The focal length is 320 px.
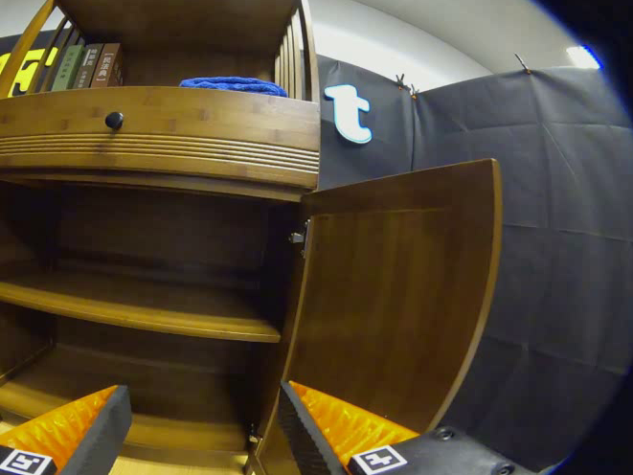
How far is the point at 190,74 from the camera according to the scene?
0.724 meters

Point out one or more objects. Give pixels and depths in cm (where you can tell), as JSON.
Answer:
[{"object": "bare shelf", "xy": [123, 305], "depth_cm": 42.1}, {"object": "blue cloth", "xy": [233, 85]}, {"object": "shoe cabinet", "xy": [146, 138], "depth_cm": 33.8}]

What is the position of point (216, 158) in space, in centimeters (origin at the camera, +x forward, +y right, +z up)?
(37.1, -12.3, 11.8)

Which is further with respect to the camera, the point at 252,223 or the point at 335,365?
the point at 252,223

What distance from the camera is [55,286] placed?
0.408 metres

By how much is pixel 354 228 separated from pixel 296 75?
48.8 centimetres

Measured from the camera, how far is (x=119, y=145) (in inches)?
12.70

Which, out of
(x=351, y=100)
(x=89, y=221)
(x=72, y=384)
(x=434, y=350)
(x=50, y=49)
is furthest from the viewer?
(x=351, y=100)

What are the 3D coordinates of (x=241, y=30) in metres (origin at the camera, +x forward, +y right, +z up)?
(0.649, -0.132, 0.642)

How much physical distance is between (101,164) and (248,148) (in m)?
0.198

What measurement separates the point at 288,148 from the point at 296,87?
0.975 feet

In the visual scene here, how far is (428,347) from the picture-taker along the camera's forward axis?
0.663 ft

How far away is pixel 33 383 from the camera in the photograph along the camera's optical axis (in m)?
0.388

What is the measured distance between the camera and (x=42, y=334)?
517 mm

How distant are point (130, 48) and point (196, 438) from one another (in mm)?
1174

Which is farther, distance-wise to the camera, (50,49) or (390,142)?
(390,142)

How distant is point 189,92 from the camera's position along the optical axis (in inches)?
14.30

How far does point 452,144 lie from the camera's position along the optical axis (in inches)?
44.04
